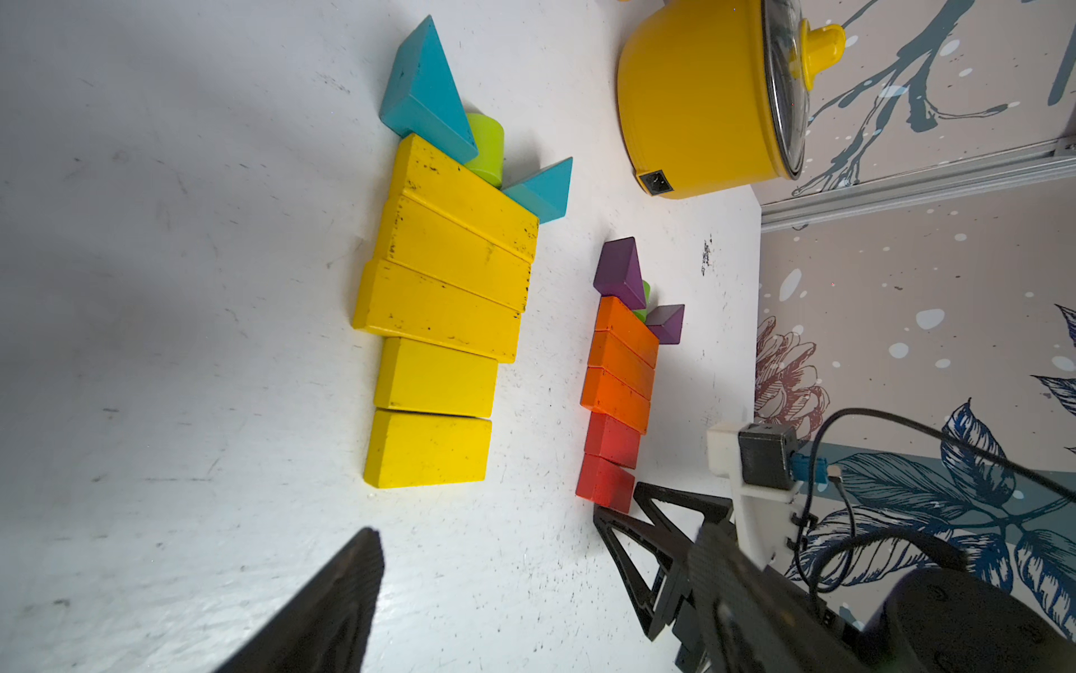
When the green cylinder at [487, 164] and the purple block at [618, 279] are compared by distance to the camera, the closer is the green cylinder.
